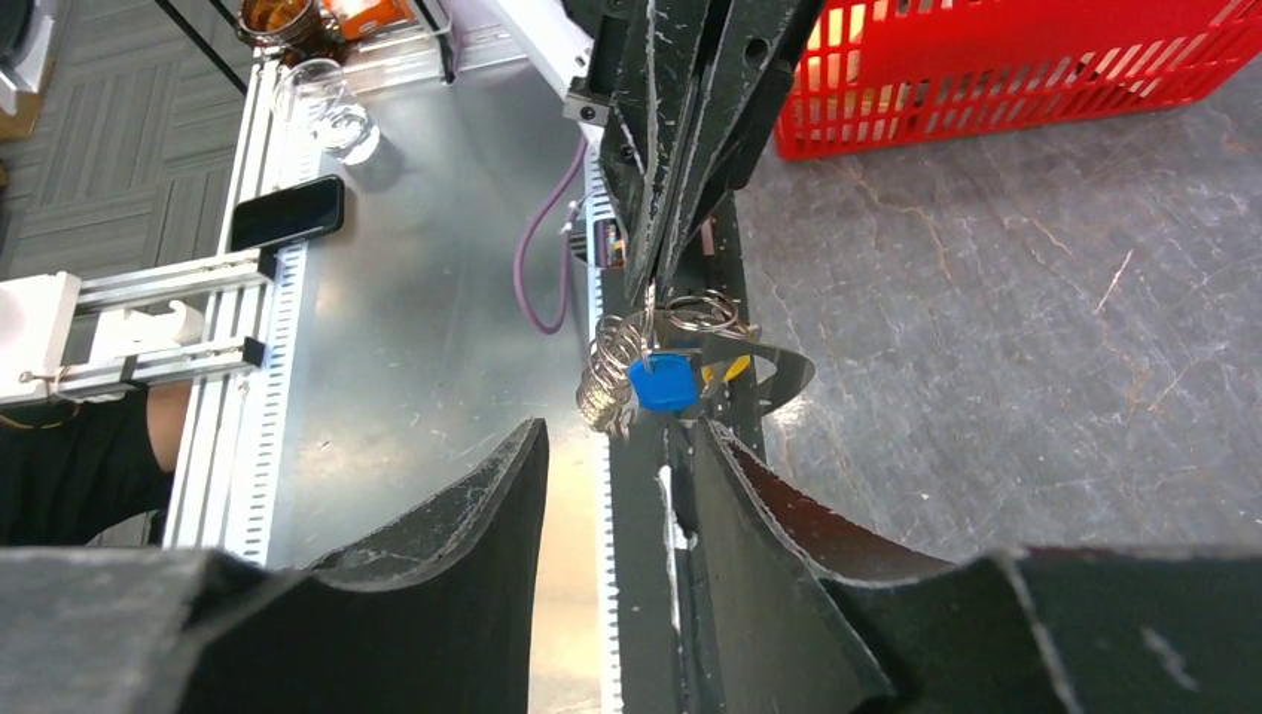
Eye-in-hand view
**Planning a pinch grasp on the blue key: how wide is it? Tell me briefly.**
Maybe 1.9 centimetres.

**Please report the distance between the lens and the blue key. Tell me briefly.**
Roughly 20.7 centimetres.

